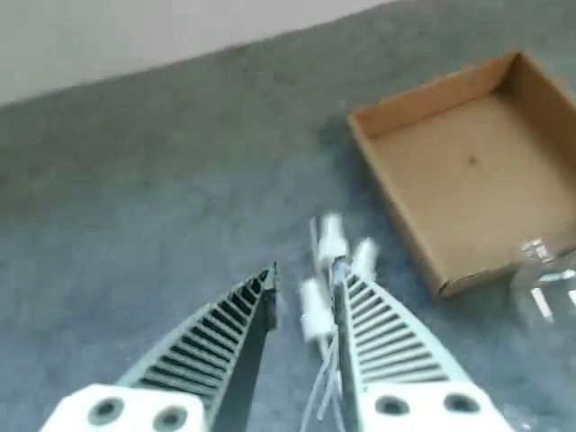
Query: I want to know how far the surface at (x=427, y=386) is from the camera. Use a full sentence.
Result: The camera is separated from the surface at (x=427, y=386) by 7.7 centimetres.
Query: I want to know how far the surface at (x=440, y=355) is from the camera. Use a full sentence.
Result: The camera is separated from the surface at (x=440, y=355) by 8.8 centimetres.
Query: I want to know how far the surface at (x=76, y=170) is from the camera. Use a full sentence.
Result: The camera is separated from the surface at (x=76, y=170) by 39.9 centimetres.
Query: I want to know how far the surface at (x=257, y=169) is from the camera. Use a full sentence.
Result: The camera is separated from the surface at (x=257, y=169) by 36.3 centimetres.
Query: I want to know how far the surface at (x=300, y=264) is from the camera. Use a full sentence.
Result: The camera is separated from the surface at (x=300, y=264) by 31.7 centimetres.
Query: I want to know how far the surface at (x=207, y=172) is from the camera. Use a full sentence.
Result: The camera is separated from the surface at (x=207, y=172) by 37.2 centimetres.
